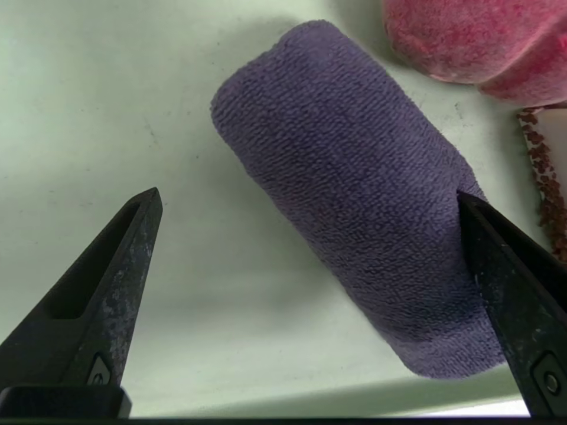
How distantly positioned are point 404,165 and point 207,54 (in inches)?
3.16

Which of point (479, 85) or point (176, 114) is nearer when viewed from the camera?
point (479, 85)

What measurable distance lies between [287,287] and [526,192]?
99 millimetres

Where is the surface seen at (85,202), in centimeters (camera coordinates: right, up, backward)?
(-7.6, 0.4, -14.3)

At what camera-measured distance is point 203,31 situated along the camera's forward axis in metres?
0.132

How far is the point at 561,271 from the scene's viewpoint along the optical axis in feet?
0.283

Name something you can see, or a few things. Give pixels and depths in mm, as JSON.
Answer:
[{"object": "rolled grey-purple towel", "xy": [355, 194], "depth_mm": 100}]

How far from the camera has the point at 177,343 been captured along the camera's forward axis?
157 millimetres

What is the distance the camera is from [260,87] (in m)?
0.098

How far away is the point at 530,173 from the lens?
0.146m

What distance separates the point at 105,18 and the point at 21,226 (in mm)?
85

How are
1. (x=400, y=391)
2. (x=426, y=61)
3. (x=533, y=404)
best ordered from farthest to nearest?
(x=400, y=391) > (x=426, y=61) > (x=533, y=404)

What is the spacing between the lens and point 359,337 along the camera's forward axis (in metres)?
0.159

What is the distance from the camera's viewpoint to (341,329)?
15.7 centimetres

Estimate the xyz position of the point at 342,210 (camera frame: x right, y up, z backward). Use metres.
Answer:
(0.015, 0.000, -0.101)

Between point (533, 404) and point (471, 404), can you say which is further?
point (471, 404)

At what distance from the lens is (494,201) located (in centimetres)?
14.8
